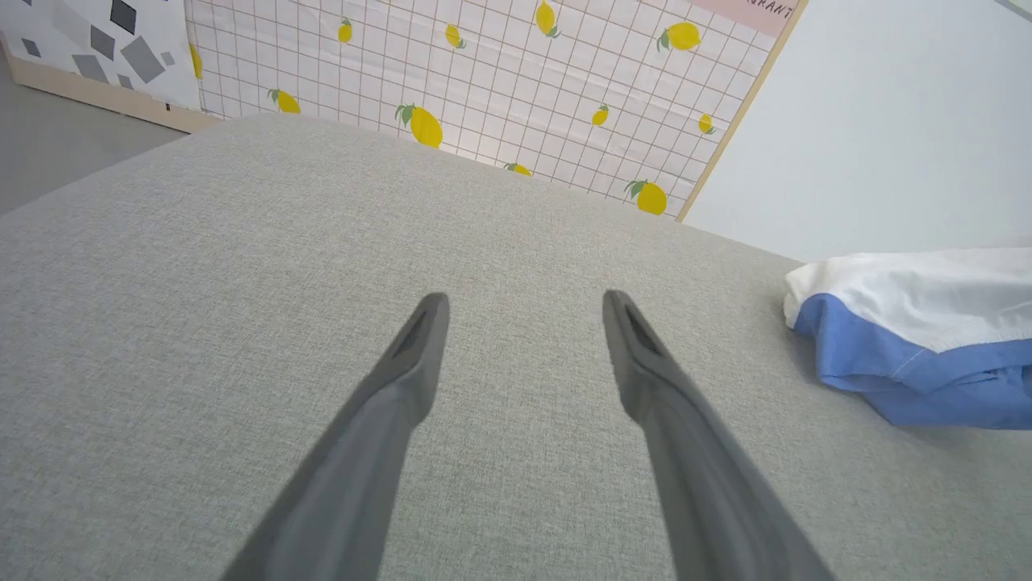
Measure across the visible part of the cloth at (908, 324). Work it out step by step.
Actual span ≈ 13.0 cm
Opposite edges: (908, 253), (908, 424)
Apparent span = 424 − 253 = 171 px
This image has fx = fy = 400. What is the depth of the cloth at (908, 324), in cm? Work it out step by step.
Distance from the camera = focal length × actual span ÷ apparent span = 400 × 13.0 ÷ 171 = 30.4 cm
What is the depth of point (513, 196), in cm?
41.4
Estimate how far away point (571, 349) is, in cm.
25.4
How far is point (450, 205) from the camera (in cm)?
35.5
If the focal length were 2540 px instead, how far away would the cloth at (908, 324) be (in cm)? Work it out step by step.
Distance from the camera = focal length × actual span ÷ apparent span = 2540 × 13.0 ÷ 171 = 193.1 cm
